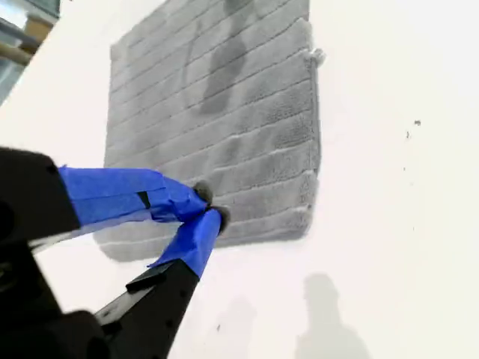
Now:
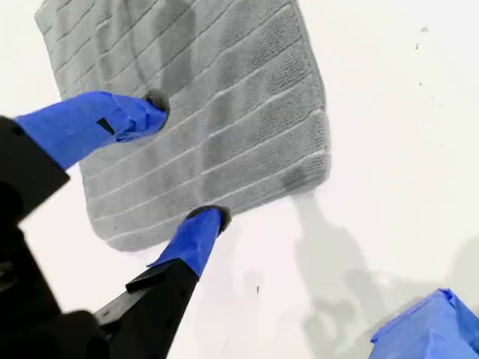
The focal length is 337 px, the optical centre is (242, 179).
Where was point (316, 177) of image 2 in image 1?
[293, 230]
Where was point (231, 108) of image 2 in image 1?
[239, 151]
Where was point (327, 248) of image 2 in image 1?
[286, 301]
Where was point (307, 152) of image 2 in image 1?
[292, 205]
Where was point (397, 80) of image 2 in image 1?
[381, 160]
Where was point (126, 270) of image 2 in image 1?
[106, 277]
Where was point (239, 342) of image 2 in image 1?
out of view
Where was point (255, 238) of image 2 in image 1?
[226, 275]
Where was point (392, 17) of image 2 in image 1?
[388, 107]
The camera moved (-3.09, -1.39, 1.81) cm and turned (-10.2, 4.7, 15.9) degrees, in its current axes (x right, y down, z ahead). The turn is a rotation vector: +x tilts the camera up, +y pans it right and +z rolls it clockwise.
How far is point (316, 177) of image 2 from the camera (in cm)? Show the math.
In image 1: (293, 230)
Lens distortion: small
With the camera's turn undone = (293, 230) rotated by (10.2, -4.7, -15.9) degrees = (269, 158)
Parallax in x = 269 - 316 = -47 px
Pixels from centre = 269 - 242 = 27 px
Depth = (focal length · move right - pixels from centre · move ahead) / parallax = (337 · (-3.09) - 27 · 1.81) / (-47) = (-1041.33 - 48.87) / (-47) = -1090.2 / (-47) = 23.2 cm
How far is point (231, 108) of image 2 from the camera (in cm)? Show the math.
In image 1: (239, 151)
Lens distortion: small
With the camera's turn undone = (239, 151) rotated by (10.2, -4.7, -15.9) degrees = (195, 95)
Parallax in x = 195 - 231 = -36 px
Pixels from centre = 195 - 242 = -47 px
Depth = (focal length · move right - pixels from centre · move ahead) / parallax = (337 · (-3.09) - (-47) · 1.81) / (-36) = (-1041.33 - (-85.07)) / (-36) = -956.26 / (-36) = 26.6 cm
